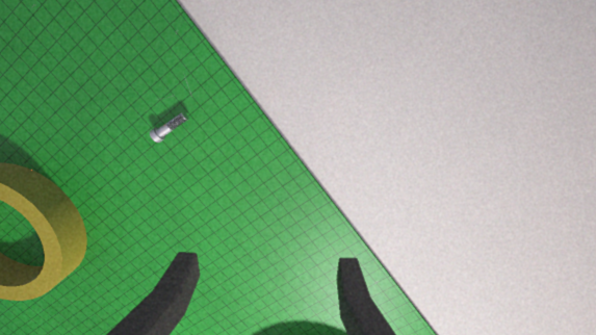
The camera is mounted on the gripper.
Measured along the approach axis, the fingertips are short of the roll of tape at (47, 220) by 92 mm.
The approach-axis offset between the TCP and the bolt is 110 mm.
To reach the roll of tape, the hand has to go left.
